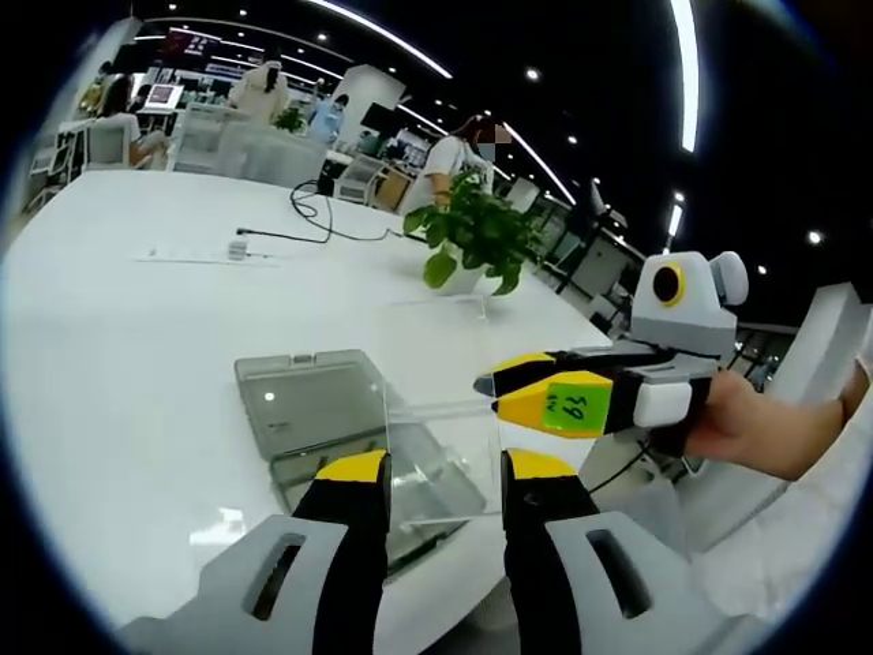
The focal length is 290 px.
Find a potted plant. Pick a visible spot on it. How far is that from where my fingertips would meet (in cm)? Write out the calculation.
Where the fingertips would meet: at (451, 461), depth ≈ 11.6 cm
Potted plant: at (480, 238), depth ≈ 63.4 cm
Forward = object depth - fingertip depth = 63.4 - 11.6 = 51.8 cm
Right of the fingertips ≈ 8.3 cm
Down from the fingertips ≈ -26.1 cm
Distance = sqrt(forward^2 + right^2 + down^2) = sqrt(51.8^2 + 8.3^2 + (-26.1)^2) = 58.6 cm
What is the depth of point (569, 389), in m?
0.110
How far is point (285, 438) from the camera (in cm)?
20.6
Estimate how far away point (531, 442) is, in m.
0.417
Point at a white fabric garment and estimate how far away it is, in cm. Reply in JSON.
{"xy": [453, 156], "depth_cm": 128.9}
